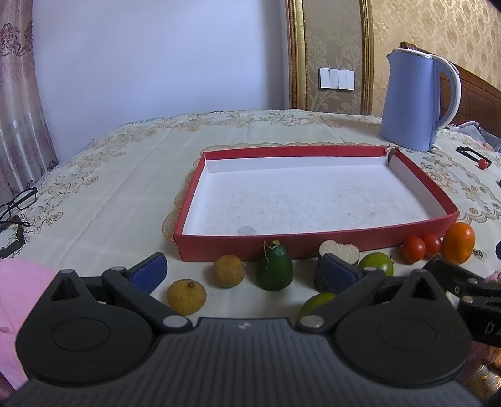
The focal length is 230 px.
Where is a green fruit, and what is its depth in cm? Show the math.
Location: (275, 271)
Edge pixels: (257, 265), (292, 265)
Apparent size = 292 - 257 = 35 px
True size: about 2.7 cm
Distance = focal length * true size / apparent size = 230 * 2.7 / 35 = 17.7 cm
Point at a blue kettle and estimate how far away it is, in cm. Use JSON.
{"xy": [411, 120], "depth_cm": 39.4}
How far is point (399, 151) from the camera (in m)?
0.317
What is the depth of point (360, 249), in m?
0.196
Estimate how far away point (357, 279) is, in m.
0.092
